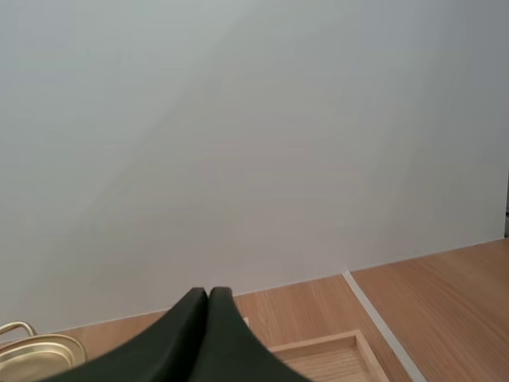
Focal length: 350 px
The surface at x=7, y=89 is 38.5cm above the table.
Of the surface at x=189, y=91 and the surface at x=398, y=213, the surface at x=189, y=91 is higher.
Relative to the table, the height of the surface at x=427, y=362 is 0.0cm.
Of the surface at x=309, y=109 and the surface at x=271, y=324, the surface at x=271, y=324 is lower.
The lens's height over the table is 32.1cm.
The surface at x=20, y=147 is 31.6cm above the table.
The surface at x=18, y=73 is 39.9cm above the table.
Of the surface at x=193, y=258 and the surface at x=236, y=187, the surface at x=236, y=187 is higher.
